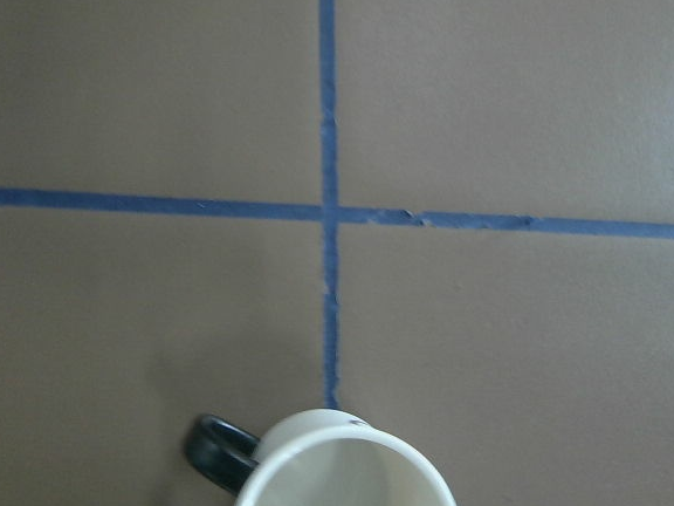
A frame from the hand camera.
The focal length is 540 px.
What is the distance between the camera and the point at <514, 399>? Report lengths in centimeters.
Roughly 32.8 cm from the viewpoint.
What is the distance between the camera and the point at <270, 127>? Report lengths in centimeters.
Roughly 32.6 cm from the viewpoint.
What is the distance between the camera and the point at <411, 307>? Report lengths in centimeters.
Roughly 32.5 cm from the viewpoint.
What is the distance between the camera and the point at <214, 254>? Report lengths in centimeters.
Roughly 31.1 cm from the viewpoint.
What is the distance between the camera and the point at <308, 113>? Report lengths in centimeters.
Roughly 33.0 cm from the viewpoint.
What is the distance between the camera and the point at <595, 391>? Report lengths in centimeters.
Roughly 33.7 cm from the viewpoint.
